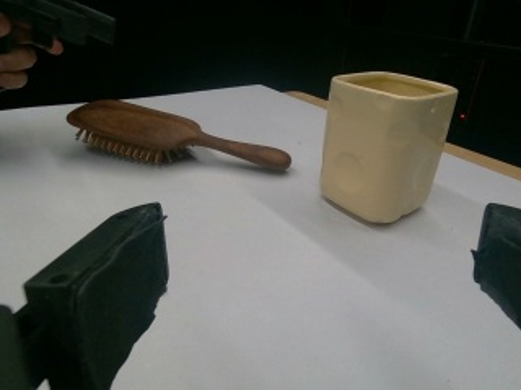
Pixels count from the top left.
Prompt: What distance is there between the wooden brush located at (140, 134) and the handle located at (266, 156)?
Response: 12.7 cm

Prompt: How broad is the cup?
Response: 9.5 cm

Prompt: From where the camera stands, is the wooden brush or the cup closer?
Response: the cup

